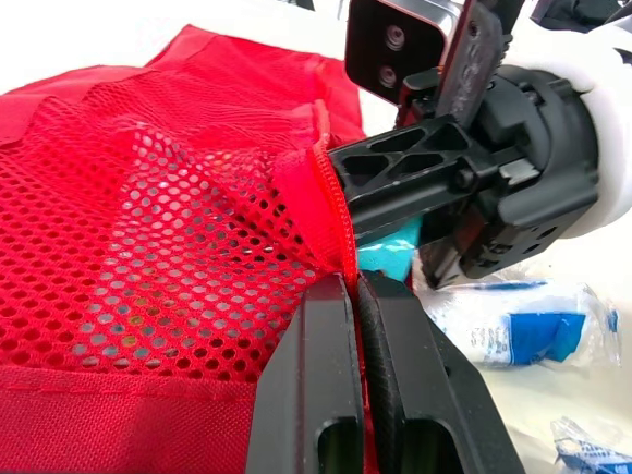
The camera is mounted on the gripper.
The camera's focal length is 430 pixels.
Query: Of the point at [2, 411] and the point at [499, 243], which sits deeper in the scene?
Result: The point at [499, 243].
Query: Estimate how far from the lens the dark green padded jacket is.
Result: Can't see any dark green padded jacket.
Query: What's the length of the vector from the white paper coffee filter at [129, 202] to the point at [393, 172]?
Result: Not in this picture.
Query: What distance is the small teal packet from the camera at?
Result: 4.5 in.
